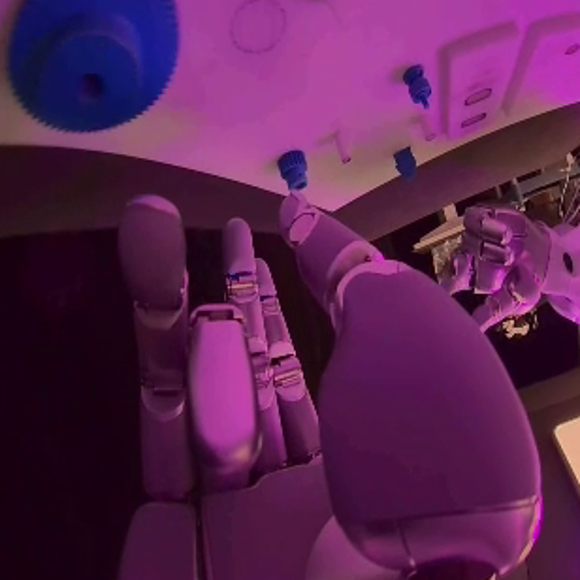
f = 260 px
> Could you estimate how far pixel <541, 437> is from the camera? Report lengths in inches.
It's roughly 55.2 in from the lens.
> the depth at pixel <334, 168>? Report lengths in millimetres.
Pixel <334, 168> sits about 233 mm away.
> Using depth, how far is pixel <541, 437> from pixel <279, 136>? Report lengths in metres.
My estimate is 2.824 m.
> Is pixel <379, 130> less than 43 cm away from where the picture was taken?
yes
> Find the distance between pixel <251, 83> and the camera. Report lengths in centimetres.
Depth: 11.6 cm.
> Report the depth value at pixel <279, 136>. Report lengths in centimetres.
16.5 cm, roughly.
